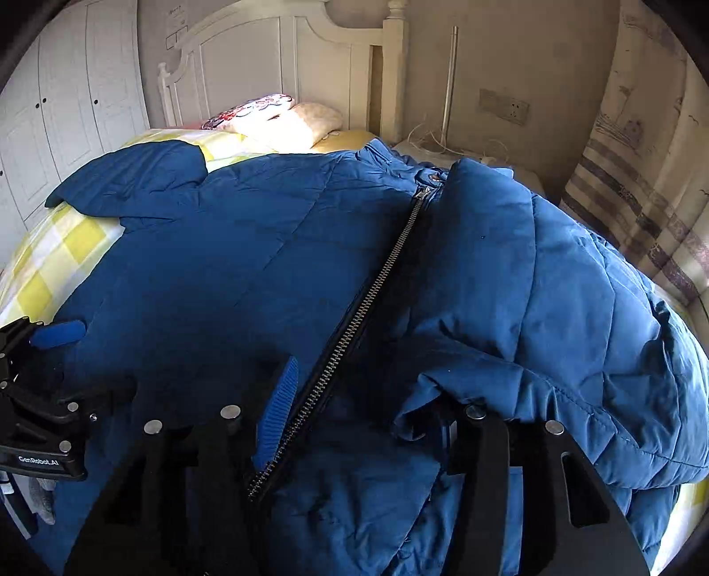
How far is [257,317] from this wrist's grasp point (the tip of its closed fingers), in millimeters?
64

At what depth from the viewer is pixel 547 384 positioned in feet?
0.26

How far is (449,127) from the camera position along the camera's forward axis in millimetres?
802

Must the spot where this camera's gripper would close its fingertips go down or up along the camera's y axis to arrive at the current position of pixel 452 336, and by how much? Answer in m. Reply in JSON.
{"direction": "up", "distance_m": 0.019}

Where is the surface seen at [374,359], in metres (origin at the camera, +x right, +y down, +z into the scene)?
(0.008, 0.032, 0.131)

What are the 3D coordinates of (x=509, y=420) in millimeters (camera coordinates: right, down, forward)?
(52, 43, 76)

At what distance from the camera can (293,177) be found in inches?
10.32

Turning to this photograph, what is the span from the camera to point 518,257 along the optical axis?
110 mm

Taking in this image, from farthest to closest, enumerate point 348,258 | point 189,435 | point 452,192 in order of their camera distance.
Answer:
point 348,258 → point 452,192 → point 189,435

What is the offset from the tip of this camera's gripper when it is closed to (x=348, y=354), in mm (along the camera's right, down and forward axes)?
(-6, -6, 4)

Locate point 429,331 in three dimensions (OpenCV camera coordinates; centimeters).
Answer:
(3.0, 1.6, 11.0)

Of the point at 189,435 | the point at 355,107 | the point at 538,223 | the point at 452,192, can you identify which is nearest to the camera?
the point at 189,435

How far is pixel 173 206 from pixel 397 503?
30.5 cm

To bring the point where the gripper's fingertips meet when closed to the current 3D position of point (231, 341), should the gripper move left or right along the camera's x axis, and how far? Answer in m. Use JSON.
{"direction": "left", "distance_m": 0.069}

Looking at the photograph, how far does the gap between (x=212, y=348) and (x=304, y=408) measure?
6.1 centimetres

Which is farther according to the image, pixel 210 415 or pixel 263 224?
pixel 263 224

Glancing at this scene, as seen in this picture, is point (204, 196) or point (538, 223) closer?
point (538, 223)

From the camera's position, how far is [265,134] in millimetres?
705

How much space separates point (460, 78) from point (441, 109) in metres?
0.14

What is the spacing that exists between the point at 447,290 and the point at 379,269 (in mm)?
66

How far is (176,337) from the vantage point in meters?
0.14

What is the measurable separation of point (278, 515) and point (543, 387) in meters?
0.11

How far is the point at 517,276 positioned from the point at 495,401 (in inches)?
2.24

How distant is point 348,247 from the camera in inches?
7.43

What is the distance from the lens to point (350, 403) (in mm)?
115

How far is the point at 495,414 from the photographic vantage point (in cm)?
7.4

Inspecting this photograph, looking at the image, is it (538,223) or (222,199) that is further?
(222,199)
